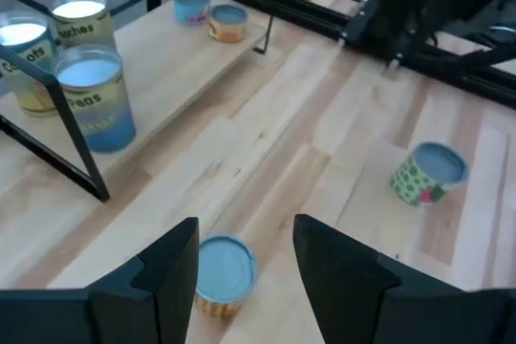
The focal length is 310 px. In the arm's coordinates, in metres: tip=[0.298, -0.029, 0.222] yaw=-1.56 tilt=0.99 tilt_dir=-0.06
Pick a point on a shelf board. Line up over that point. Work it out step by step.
Shelf board: pixel (177, 60)
Where the gripper would land: (202, 340)
Error right in the picture ≈ -0.053 m
Error up in the picture ≈ 0.380 m
Picture right, in the arm's axes = (cos(yaw), sin(yaw)) = (cos(-1.56), sin(-1.56)) = (0.011, -1.000)
Picture up, in the arm's axes = (-sin(yaw), cos(yaw)) = (1.000, 0.011)
Move = error right × picture right + error up × picture up = -0.053 × (0.011, -1.000) + 0.380 × (1.000, 0.011) = (0.379, 0.057) m
New position = tip + move = (0.298, -0.029) + (0.379, 0.057) = (0.677, 0.028) m
Distance to move = √(0.379² + 0.057²) = 0.383 m
Lined up already (within 0.02 m)? 0.383 ≥ 0.02, so no
